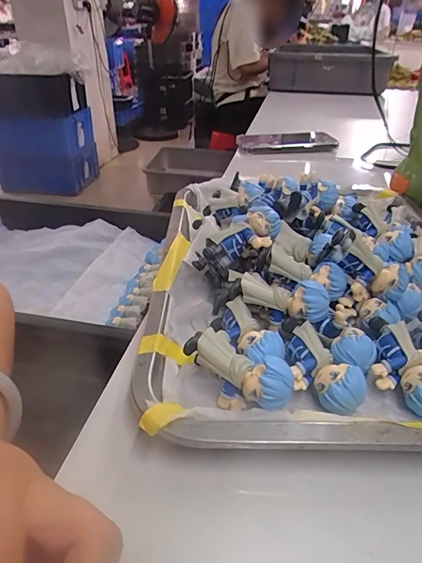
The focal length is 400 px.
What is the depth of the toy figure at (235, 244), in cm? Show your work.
Opposite edges: (198, 270), (277, 214)
Real size ≈ 7.2 cm
Size in pixels = sqrt((277 - 198)^2 + (270 - 214)^2) = 97 px
Distance from the camera = focal length * real size / size in pixels = 400 * 7.2 / 97 = 29.7 cm
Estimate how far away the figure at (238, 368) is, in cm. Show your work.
Opposite edges: (183, 347), (291, 396)
Real size ≈ 6.6 cm
Size in pixels = sqrt((291 - 183)^2 + (396 - 347)^2) = 119 px
Distance from the camera = focal length * real size / size in pixels = 400 * 6.6 / 119 = 22.2 cm
